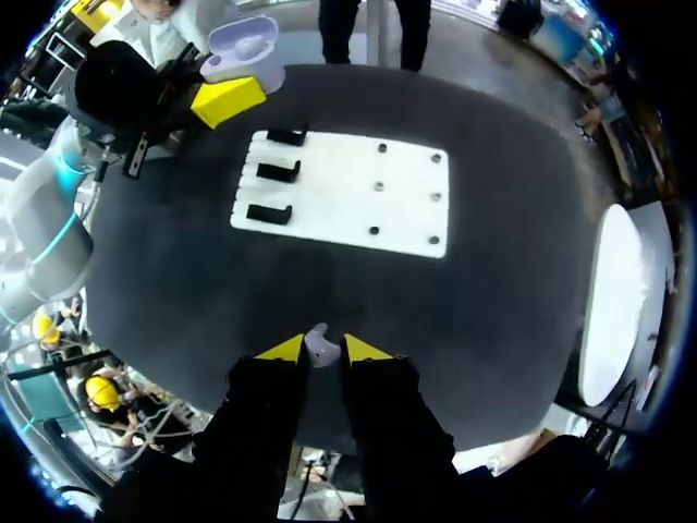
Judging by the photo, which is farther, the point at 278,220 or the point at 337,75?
the point at 337,75

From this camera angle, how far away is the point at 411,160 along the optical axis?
0.940 feet

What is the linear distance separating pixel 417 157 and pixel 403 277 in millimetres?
166

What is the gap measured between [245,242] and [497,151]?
0.416 m

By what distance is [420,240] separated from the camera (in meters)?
0.278

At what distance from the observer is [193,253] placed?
30.7 centimetres

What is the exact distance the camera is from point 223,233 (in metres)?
0.305

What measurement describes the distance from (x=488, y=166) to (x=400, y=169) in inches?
5.97

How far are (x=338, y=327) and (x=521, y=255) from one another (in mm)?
292

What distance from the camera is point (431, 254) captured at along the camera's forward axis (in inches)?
10.87

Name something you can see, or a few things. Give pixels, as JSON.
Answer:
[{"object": "small white earbud", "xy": [316, 345]}]

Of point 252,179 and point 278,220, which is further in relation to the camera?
point 252,179

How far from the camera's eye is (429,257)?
280mm

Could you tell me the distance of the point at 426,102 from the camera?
0.973ft

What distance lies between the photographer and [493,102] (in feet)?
0.937

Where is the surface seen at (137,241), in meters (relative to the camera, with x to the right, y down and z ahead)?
(-0.376, -0.026, 0.319)

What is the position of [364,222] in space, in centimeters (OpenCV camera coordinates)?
(3.6, -4.1, 28.7)
